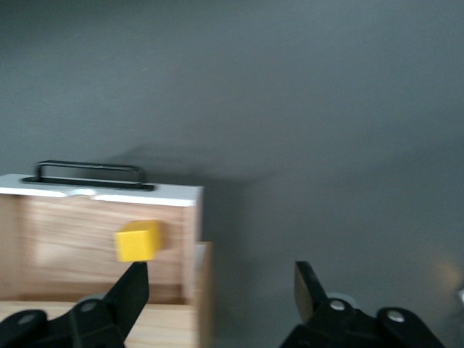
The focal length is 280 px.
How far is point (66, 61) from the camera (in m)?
0.508
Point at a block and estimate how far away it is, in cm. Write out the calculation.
Location: (138, 240)
Edge pixels: (114, 242), (162, 239)
Apparent span = sqrt((162 - 114)**2 + (242 - 239)**2) = 48 px
Real span ~ 7.8 cm
Depth = focal length * real span / apparent span = 280 * 7.8 / 48 = 45.5 cm
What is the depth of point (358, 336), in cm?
9.9
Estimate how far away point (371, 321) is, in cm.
10.4
